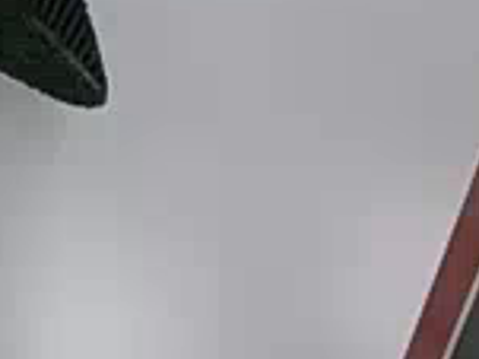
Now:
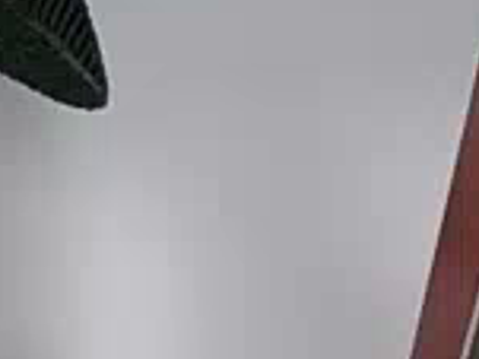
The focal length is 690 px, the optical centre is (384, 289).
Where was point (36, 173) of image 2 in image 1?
[36, 307]
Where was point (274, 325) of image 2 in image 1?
out of view
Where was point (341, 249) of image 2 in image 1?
out of view
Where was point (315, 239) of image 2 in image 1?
out of view
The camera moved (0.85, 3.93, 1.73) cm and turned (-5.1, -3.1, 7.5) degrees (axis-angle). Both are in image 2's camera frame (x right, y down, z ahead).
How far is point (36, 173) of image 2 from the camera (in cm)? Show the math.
Same point in image 1: (36, 307)
Lens distortion: small
Corrected for the turn = (36, 307) rotated by (5.1, 3.1, -7.5) degrees = (83, 288)
Disparity in y = 288 - 173 = 115 px
Pixels from centre = 288 - 289 = -1 px
Depth = (focal length × move down - pixels from centre × move ahead) / disparity = (690 × 3.93 - (-1) × 1.73) / 115 = (2711.7 - (-1.73)) / 115 = 2713.43 / 115 = 23.6 cm
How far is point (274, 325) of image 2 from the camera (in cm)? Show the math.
Same point in image 1: out of view, so can't triangulate
Depth by eye ≈ 39.7 cm
